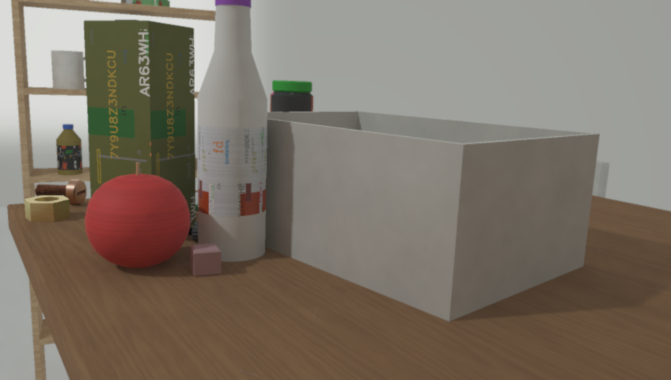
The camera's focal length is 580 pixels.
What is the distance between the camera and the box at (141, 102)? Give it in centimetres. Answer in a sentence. The image puts the box at (141, 102) at a depth of 52.3 cm.
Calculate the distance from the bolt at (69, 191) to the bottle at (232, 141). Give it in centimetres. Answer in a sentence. The real-world distance between the bolt at (69, 191) and the bottle at (232, 141) is approximately 29.3 cm.
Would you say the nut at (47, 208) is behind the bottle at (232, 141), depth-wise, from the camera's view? yes
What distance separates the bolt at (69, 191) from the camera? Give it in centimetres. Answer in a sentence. In this image, the depth of the bolt at (69, 191) is roughly 66.4 cm.
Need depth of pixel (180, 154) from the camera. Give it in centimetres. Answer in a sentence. The distance from the camera to pixel (180, 154) comes out to 56.8 cm.
